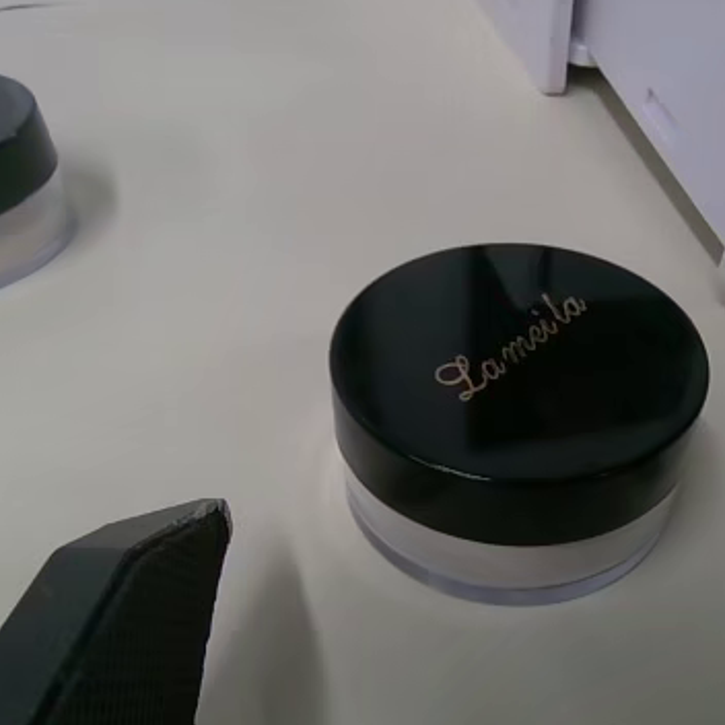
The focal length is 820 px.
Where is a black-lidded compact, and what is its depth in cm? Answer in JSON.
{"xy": [522, 384], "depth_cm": 10.5}
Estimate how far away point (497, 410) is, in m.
0.10
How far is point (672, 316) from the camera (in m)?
0.12
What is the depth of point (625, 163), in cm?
19.9
